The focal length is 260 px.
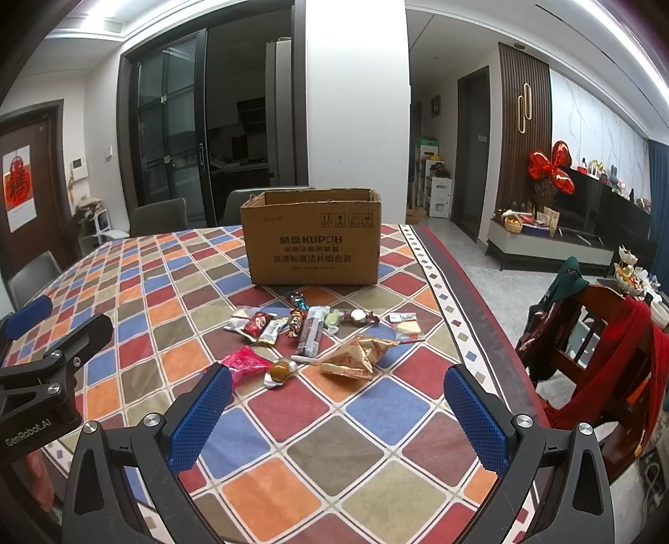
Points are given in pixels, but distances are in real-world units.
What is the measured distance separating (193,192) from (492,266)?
261.6cm

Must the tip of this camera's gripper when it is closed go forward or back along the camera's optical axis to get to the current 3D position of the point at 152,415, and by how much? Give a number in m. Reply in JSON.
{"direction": "back", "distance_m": 0.067}

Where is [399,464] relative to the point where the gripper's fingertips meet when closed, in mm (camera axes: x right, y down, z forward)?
(54, 124, 62)

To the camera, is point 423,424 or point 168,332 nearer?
point 423,424

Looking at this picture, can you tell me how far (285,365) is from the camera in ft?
0.939

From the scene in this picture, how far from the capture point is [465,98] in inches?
93.37

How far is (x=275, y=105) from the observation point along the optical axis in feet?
4.525

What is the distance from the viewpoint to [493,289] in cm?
178.1

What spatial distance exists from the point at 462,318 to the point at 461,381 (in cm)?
31.4

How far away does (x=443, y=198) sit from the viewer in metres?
3.298

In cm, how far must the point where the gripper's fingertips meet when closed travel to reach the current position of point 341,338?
21.7

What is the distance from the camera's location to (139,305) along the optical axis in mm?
414

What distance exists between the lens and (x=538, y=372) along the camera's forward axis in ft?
1.486

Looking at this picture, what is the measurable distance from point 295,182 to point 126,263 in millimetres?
1135

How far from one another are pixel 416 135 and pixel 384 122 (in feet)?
11.071

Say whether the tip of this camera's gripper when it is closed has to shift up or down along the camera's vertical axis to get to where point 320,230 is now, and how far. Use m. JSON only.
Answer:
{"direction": "up", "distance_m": 0.128}

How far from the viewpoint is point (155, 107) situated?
47.03 inches

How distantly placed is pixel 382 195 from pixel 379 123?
44.2cm

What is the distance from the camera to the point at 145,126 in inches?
49.78

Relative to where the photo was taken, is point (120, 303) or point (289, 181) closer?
point (120, 303)

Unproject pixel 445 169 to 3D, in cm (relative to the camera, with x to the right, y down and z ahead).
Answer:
(156.6, -174.2, 325.6)

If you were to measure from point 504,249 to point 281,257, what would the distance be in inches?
86.62

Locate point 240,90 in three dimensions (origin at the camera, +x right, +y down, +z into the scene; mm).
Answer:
(-1384, -2797, 2656)

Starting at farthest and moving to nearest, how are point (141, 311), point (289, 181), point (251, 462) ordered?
point (289, 181) → point (141, 311) → point (251, 462)

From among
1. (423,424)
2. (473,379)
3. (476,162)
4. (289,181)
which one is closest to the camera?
(473,379)

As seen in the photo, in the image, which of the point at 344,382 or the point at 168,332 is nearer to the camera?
the point at 344,382

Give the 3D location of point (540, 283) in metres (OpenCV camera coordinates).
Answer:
(1.867, -0.049, 1.842)
